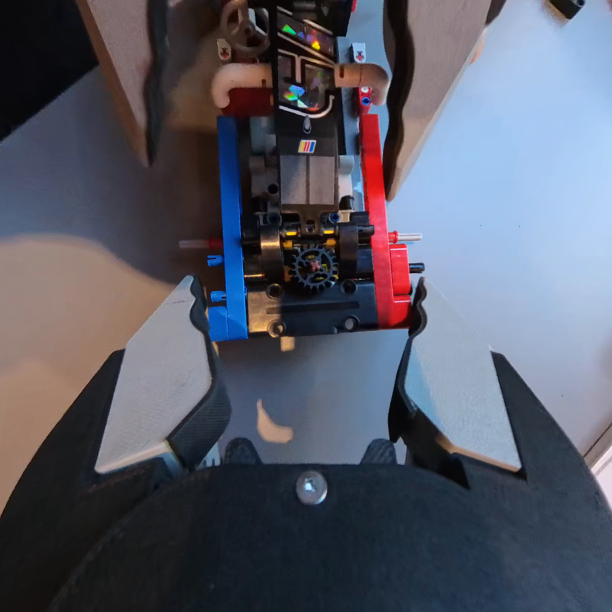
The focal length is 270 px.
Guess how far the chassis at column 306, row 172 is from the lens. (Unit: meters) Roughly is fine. 0.11
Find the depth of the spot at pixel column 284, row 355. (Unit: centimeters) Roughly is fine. 16
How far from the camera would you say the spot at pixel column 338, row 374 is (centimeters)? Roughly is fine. 16
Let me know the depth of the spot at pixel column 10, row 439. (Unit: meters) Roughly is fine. 0.15
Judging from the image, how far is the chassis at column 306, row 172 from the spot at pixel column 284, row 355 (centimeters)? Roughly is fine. 10
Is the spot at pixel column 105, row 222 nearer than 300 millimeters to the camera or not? yes
